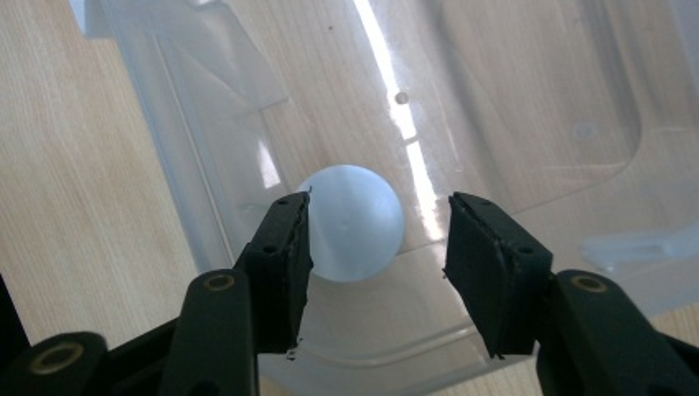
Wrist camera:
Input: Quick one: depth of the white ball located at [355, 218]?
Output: Approximately 6.5 inches
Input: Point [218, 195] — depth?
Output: Approximately 7.0 inches
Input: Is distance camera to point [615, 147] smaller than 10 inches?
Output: Yes
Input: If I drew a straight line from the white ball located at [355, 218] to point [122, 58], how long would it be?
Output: Approximately 5.4 inches
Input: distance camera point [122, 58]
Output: Approximately 6.8 inches
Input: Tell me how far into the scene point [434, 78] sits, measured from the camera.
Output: Approximately 6.9 inches
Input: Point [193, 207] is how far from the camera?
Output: Approximately 7.0 inches
